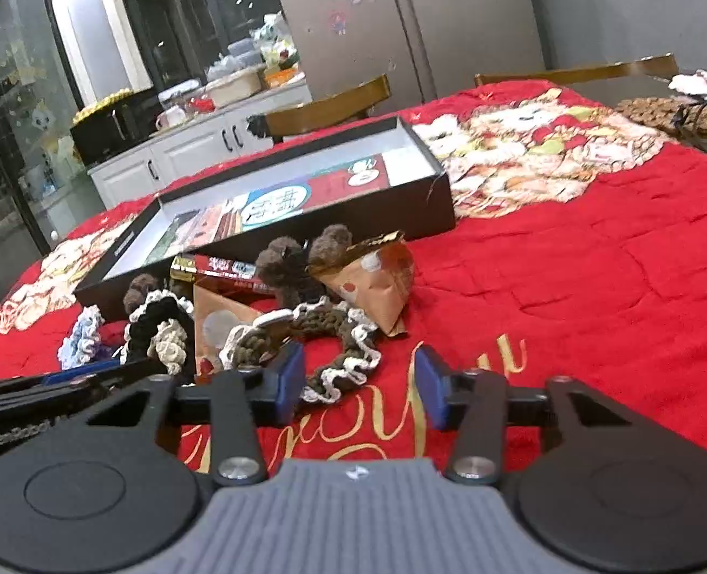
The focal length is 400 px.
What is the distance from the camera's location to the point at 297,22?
3.921 ft

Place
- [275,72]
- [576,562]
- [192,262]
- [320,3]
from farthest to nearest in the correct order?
[275,72] → [320,3] → [192,262] → [576,562]

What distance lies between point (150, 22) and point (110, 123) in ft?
2.44

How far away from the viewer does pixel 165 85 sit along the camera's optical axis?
2031mm

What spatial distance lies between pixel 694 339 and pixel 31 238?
7.426 feet

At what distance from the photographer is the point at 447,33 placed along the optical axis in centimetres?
121.3

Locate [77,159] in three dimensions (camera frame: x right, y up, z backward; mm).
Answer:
(-1638, 715, -1886)

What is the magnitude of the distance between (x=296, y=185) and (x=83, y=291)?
24.3 cm

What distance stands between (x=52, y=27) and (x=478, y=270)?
9.289ft

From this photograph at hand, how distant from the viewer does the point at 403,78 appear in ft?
4.31

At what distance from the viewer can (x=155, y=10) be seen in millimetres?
1766

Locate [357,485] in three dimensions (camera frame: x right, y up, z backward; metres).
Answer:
(0.001, -0.030, -0.055)

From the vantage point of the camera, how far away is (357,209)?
258 millimetres

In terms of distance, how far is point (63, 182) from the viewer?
6.085 feet

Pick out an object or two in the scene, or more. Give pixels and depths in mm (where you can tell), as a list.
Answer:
- woven mat [672, 114]
- brown-white scrunchie [331, 344]: 204 mm

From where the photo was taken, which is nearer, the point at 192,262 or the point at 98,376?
the point at 98,376

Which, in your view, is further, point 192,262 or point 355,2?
point 355,2

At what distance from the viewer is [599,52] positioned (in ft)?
3.15
